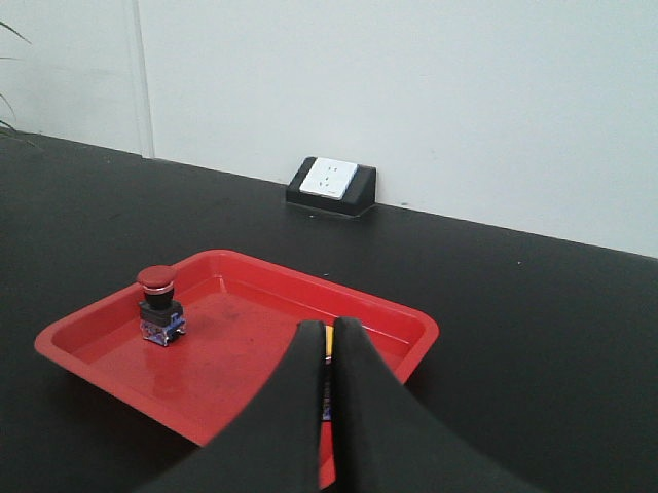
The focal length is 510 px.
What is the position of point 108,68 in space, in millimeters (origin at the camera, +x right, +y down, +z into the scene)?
(-501, -376, 1181)

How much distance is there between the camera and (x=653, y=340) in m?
0.570

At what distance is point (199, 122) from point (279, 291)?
0.618 m

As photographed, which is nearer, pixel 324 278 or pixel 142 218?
pixel 324 278

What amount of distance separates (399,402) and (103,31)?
127.1cm

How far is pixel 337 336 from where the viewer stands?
0.350 feet

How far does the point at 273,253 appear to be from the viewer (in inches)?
29.52

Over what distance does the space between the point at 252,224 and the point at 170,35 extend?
48.9 cm

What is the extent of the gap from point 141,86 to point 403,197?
2.131 ft

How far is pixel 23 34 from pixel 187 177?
626mm

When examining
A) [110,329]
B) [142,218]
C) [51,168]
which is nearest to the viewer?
[110,329]

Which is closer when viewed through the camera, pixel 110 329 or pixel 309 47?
pixel 110 329

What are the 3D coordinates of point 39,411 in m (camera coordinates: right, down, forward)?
(-0.248, 0.156, 0.445)

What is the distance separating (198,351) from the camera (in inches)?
20.40

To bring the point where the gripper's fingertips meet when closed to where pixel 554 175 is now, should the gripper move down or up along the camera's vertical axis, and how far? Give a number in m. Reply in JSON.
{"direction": "up", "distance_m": 0.118}

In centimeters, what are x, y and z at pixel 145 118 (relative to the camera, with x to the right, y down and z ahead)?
(-41.6, -26.0, 117.9)

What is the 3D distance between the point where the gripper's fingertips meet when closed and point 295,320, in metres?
0.461

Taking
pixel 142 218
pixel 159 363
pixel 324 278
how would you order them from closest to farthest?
pixel 159 363 < pixel 324 278 < pixel 142 218

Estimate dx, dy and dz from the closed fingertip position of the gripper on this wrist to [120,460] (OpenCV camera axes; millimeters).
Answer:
(-159, 148, 278)

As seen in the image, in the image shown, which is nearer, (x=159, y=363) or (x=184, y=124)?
(x=159, y=363)

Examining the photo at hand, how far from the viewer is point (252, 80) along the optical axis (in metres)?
1.006

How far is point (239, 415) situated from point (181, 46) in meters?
1.098

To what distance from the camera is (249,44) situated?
978 millimetres

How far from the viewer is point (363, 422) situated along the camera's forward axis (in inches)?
2.99

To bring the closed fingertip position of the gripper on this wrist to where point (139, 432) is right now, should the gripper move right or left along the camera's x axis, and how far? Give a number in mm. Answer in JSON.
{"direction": "left", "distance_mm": 154}

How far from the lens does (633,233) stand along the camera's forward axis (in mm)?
776

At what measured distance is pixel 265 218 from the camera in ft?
2.877
